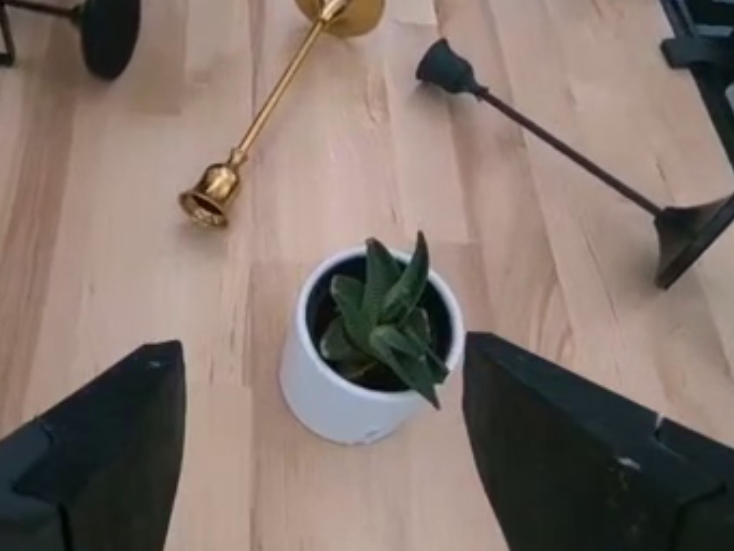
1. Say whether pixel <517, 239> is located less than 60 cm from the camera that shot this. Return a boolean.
true
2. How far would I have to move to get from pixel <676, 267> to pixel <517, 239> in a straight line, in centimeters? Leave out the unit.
8.9
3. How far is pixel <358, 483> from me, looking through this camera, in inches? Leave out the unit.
13.8
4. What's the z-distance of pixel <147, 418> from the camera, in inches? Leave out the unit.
3.1
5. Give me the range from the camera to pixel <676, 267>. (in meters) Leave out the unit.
0.432
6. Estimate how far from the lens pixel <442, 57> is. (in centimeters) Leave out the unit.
46.9
